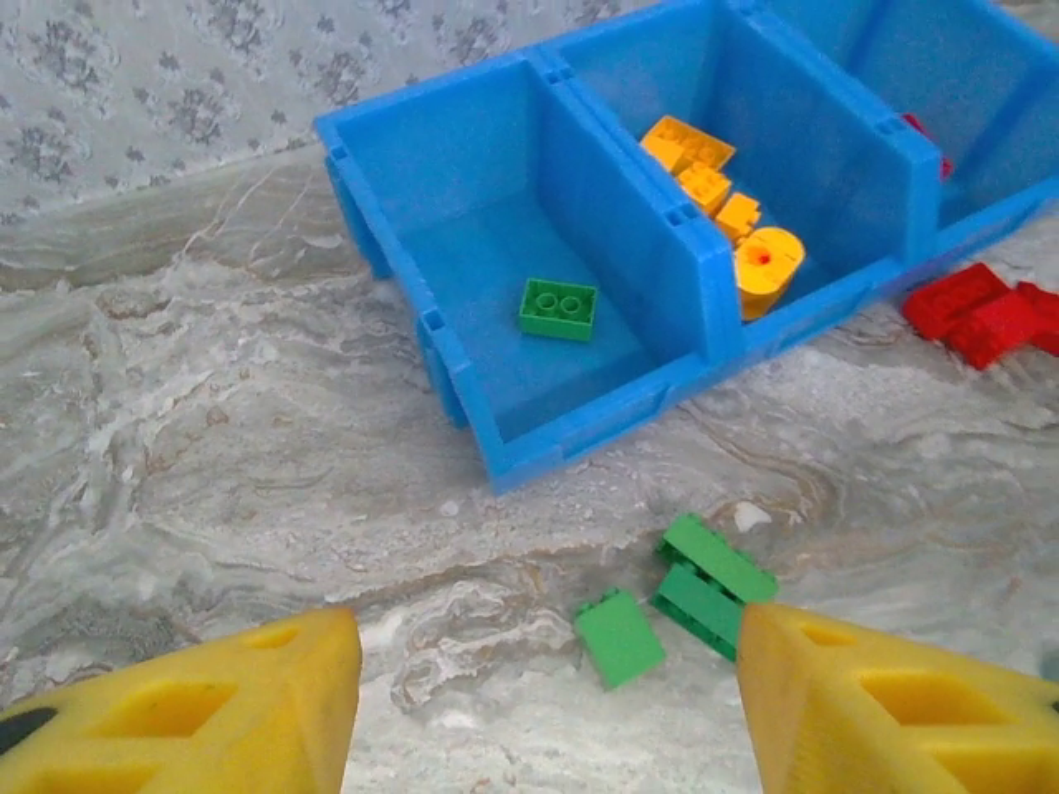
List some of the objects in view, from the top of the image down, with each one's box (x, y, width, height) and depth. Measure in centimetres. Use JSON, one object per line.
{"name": "blue plastic bin", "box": [316, 0, 743, 491], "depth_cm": 47.8}
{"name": "yellow toy brick", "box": [644, 116, 92, 54], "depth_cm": 50.5}
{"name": "yellow toy brick", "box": [642, 137, 43, 37], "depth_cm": 48.5}
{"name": "yellow toy brick", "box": [677, 162, 54, 53], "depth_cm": 45.8}
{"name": "yellow toy brick", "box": [715, 192, 46, 53], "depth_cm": 45.9}
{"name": "yellow toy brick", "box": [735, 227, 71, 94], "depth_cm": 44.0}
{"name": "red toy brick", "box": [902, 261, 109, 80], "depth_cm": 43.6}
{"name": "green toy brick", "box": [520, 278, 77, 64], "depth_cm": 43.1}
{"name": "red toy brick", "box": [945, 289, 97, 82], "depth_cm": 41.8}
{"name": "green toy brick", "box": [655, 514, 124, 90], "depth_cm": 35.0}
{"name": "green toy brick", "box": [652, 562, 91, 101], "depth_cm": 33.3}
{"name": "green toy brick", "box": [574, 589, 91, 99], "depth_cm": 32.6}

